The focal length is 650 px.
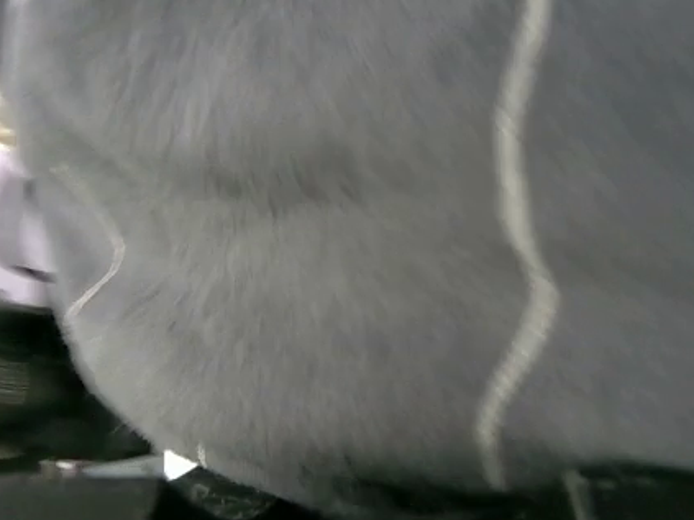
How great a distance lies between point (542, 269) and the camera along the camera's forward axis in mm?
60

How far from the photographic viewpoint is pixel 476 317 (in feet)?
0.200

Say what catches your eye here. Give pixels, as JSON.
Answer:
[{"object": "pillowcase", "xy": [350, 217]}]

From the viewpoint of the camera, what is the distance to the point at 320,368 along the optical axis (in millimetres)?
63

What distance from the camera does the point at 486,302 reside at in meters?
0.061

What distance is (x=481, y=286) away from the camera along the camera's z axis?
6.1 cm

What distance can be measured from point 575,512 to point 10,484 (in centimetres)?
3.0

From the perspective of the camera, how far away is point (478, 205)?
61mm

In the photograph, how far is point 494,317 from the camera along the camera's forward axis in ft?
0.199

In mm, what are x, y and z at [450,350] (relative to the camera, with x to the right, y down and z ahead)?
(10, 9, 61)

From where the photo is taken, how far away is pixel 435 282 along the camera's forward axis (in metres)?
0.062

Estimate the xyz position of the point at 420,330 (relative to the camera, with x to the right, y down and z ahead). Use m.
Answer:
(0.007, 0.007, 0.062)
